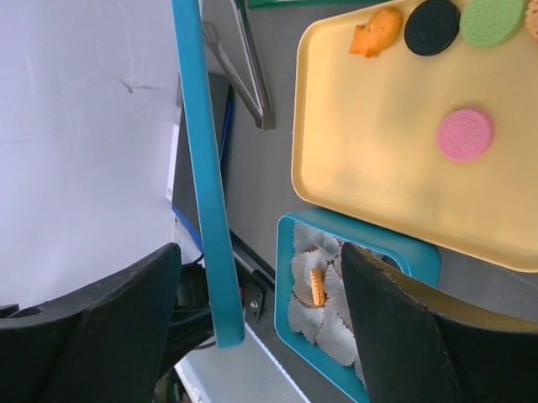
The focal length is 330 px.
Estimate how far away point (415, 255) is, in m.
0.30
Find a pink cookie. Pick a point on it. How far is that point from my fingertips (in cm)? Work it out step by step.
Where the fingertips would meet: pixel (260, 249), depth ≈ 14.9 cm
Pink cookie: pixel (465, 134), depth ≈ 28.0 cm
Forward = object depth - fingertip depth = 28.0 - 14.9 = 13.1 cm
Right of the fingertips ≈ 17.2 cm
Down from the fingertips ≈ -8.0 cm
Total distance = √(forward² + right² + down²) = √(13.1² + 17.2² + (-8.0)²) = 23.1 cm
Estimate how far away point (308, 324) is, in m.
0.46
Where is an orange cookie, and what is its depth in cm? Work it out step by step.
Location: (377, 31)
Opposite edges: (349, 53), (401, 15)
Apparent size = √((401 - 349)² + (53 - 15)²) = 64 px
Actual size ≈ 6.4 cm
Distance from the camera = focal length · actual size / apparent size = 330 · 6.4 / 64 = 33.0 cm
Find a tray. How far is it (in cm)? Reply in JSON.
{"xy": [378, 126], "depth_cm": 35.3}
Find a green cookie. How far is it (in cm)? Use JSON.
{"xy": [491, 18], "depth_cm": 25.2}
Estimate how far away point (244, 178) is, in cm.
58.9
